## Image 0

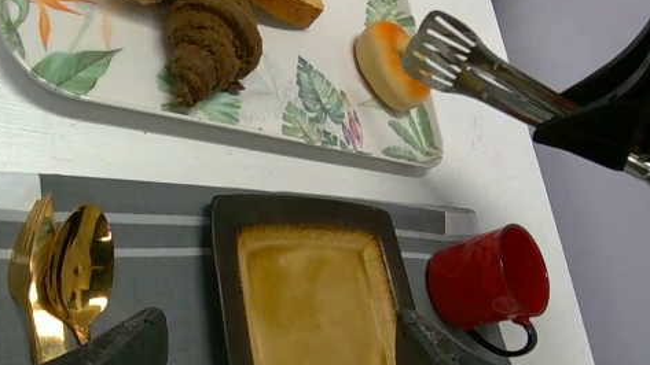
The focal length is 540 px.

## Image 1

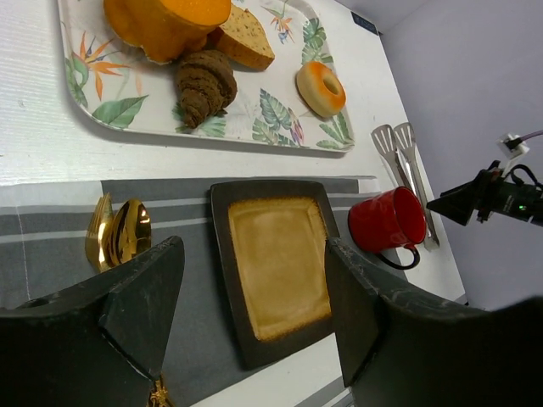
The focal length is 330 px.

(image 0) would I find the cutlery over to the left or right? left
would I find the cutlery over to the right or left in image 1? right
